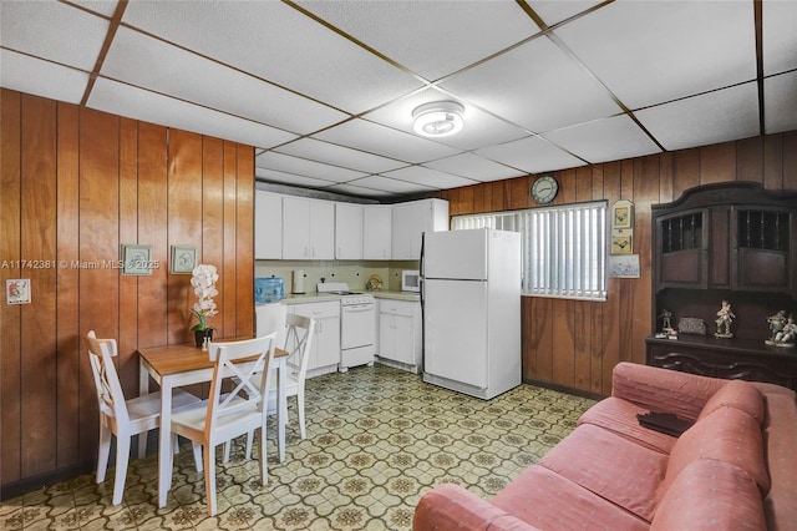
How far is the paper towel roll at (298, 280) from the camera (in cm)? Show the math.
Edge pixels: (298, 269), (298, 294)
Real size ≈ 32.8 cm
Size in pixels = 294 − 269 = 25 px
Focal length ≈ 380 px
Distance from the camera = focal length × real size / size in pixels = 380 × 32.8 / 25 = 498.6 cm
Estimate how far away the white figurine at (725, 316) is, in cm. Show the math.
Edge pixels: (727, 300), (721, 337)
Real size ≈ 31.4 cm
Size in pixels = √((727 − 721)² + (337 − 300)²) = 37 px
Distance from the camera = focal length × real size / size in pixels = 380 × 31.4 / 37 = 322.5 cm
